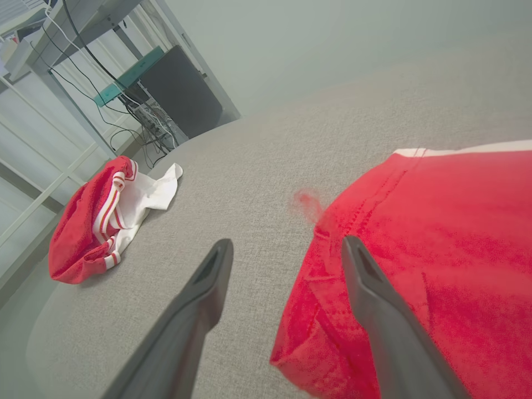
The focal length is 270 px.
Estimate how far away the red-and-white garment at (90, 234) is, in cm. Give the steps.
Real size ≈ 16.9 cm
Edges: (52, 278), (143, 174)
Apparent size = √((143 - 52)² + (278 - 174)²) = 138 px
Depth = focal length · real size / apparent size = 270 · 16.9 / 138 = 33.1 cm
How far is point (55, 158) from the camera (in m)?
2.05
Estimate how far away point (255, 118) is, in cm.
42.6
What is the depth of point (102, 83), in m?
2.28
